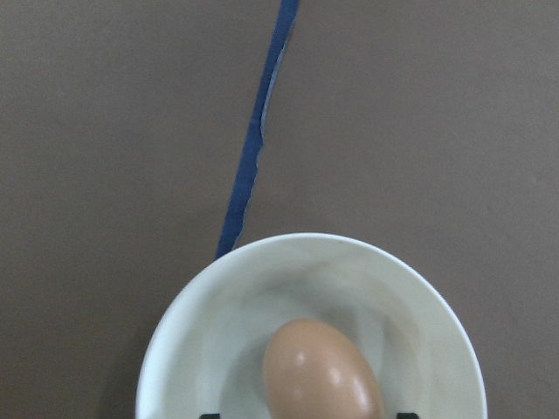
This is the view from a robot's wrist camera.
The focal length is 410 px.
Depth estimate for the spot at pixel 239,320, please. Reply in plain English. It's 18.8 centimetres away.
Which is farther from the spot the photo was taken from, the spot at pixel 452,216 or the spot at pixel 259,264? Reply in plain English. The spot at pixel 452,216 is further away.
What is the distance between the camera and the spot at pixel 230,302? Reply in plain English. 18.4 centimetres.
Can you tell if the spot at pixel 157,343 is more than 7 centimetres away from the camera? Write 1 for yes and 0 for no. 1
